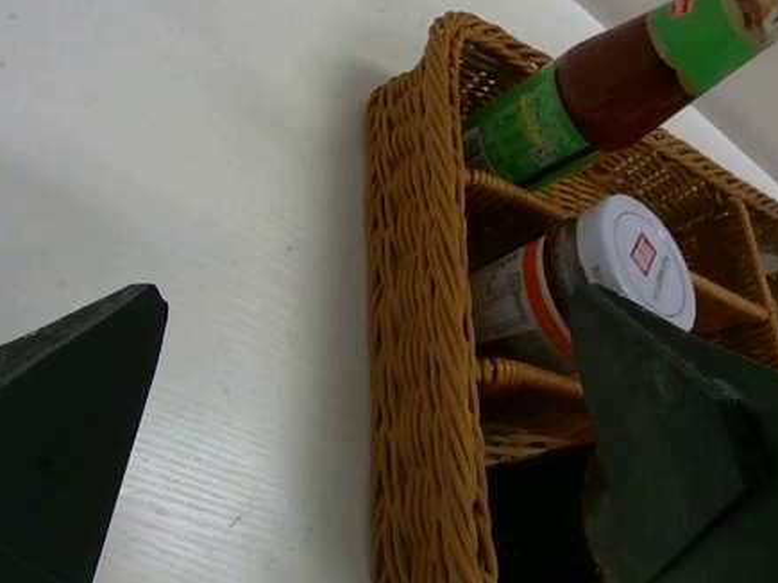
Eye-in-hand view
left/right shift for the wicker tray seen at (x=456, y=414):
right: 2.9 centimeters
